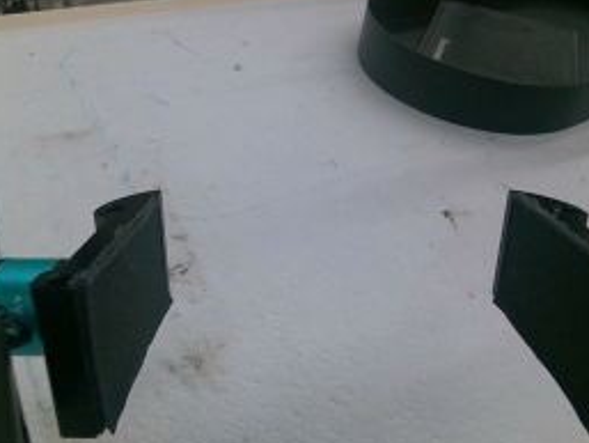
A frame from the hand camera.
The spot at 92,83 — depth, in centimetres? ~27.1 centimetres
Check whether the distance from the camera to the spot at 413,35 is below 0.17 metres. no
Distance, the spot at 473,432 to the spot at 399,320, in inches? ~1.7 inches
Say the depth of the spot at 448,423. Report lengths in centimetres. ~15.1 centimetres
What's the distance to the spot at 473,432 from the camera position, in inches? ~5.9 inches
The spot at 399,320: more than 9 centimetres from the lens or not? yes
